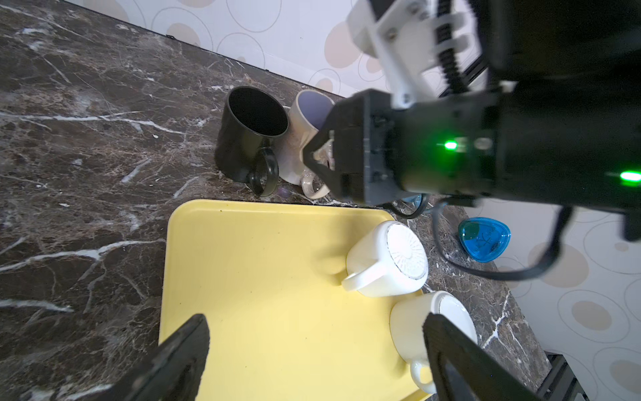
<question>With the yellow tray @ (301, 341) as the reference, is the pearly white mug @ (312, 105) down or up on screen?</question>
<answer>Up</answer>
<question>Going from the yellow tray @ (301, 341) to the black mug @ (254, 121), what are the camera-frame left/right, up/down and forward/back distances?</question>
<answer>Left 7.4 centimeters; up 26.6 centimeters; forward 6.4 centimeters</answer>
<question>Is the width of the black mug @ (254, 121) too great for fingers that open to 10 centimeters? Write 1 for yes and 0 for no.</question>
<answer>0</answer>
